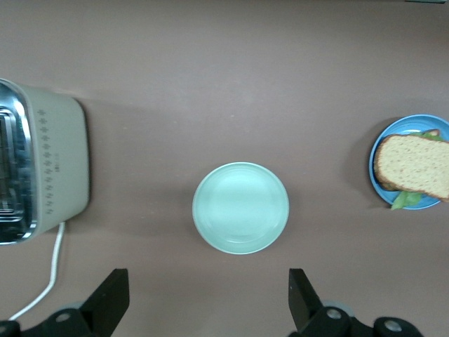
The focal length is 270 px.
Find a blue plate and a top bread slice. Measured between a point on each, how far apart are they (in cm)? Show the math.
Blue plate: pixel (240, 199), depth ~ 58.5 cm
Top bread slice: pixel (410, 163), depth ~ 53.0 cm
Offset in the image plane ~ 34.1 cm
Depth offset = 58.5 - 53.0 = 5.5 cm
Total distance = sqrt(offset in the image plane**2 + depth offset**2) = sqrt(34.1**2 + 5.5**2) = 34.5 cm
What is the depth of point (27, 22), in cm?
53.9
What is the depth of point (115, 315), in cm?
13.4
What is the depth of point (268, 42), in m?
0.547
